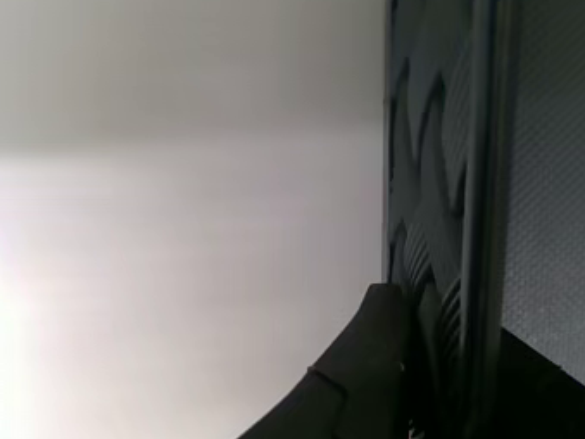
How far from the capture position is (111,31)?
0.461ft

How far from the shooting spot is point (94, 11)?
0.14m

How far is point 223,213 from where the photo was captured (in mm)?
158

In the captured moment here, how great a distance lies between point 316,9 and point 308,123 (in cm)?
2.5

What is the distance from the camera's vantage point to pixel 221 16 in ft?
0.47

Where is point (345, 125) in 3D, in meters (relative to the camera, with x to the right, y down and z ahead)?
(0.013, -0.022, 0.157)

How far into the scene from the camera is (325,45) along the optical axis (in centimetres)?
14.9

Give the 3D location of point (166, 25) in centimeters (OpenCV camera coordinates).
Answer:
(-2.6, -4.0, 14.2)

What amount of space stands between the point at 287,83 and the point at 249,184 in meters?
0.02

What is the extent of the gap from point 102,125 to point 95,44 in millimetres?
17

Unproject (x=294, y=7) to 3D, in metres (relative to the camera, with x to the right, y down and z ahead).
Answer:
(0.000, -0.046, 0.145)

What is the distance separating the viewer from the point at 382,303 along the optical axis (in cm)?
9.4

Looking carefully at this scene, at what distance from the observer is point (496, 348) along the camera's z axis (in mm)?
72

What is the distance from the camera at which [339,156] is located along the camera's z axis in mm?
158

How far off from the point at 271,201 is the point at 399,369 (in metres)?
0.09

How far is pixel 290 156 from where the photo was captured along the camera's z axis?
156 millimetres
